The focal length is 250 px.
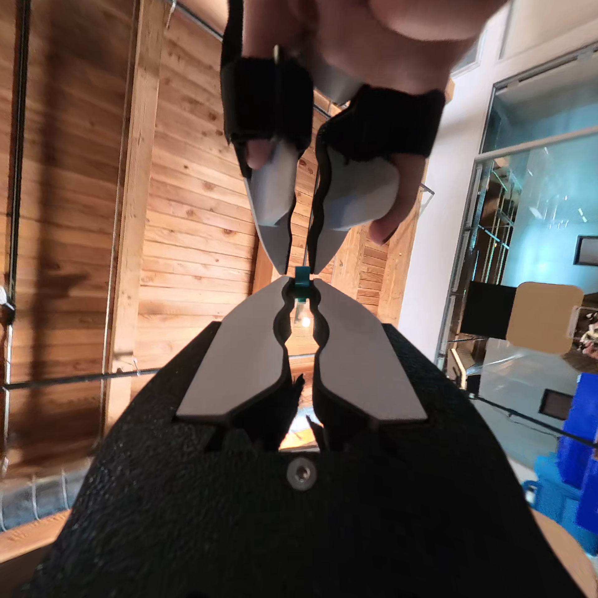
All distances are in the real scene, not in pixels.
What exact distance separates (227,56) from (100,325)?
8.384ft

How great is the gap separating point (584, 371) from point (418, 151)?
215.2cm

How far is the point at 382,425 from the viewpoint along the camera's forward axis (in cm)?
6.2

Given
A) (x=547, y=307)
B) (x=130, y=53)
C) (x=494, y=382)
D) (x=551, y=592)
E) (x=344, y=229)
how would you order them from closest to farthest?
(x=551, y=592)
(x=344, y=229)
(x=547, y=307)
(x=130, y=53)
(x=494, y=382)

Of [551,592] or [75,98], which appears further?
[75,98]

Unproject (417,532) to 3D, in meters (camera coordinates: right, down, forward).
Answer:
(0.020, 0.039, 0.042)

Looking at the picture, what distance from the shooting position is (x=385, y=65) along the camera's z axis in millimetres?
75

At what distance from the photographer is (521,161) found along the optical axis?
3124mm

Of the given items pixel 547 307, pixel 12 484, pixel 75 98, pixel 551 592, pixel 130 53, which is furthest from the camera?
pixel 130 53

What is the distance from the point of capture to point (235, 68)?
0.275 feet

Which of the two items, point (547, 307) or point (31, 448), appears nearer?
point (547, 307)

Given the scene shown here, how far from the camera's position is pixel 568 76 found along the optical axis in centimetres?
299.7

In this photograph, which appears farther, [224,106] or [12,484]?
[12,484]

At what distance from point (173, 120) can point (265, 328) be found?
2.753 metres

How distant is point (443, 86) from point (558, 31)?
16.728 feet

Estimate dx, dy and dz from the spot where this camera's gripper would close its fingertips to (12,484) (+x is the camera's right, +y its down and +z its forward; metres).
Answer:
(-1.578, 1.031, 1.240)

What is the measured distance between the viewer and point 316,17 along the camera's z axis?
76mm

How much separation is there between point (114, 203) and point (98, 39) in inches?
43.83

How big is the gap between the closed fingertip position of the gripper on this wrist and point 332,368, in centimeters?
7.5

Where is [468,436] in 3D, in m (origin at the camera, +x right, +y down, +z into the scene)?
(0.040, 0.033, 0.060)

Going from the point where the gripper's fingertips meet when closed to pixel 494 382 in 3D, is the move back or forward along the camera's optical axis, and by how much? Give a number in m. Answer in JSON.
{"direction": "forward", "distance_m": 3.038}

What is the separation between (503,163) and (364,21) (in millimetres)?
4488

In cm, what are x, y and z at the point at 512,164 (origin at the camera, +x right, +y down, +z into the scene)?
(271.8, -171.3, 319.8)

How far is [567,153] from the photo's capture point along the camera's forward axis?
281.6 centimetres

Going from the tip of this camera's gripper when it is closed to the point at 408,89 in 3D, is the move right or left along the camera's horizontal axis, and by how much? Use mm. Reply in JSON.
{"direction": "right", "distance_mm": 36}

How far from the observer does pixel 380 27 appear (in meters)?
0.067

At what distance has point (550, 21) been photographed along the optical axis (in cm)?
297.2
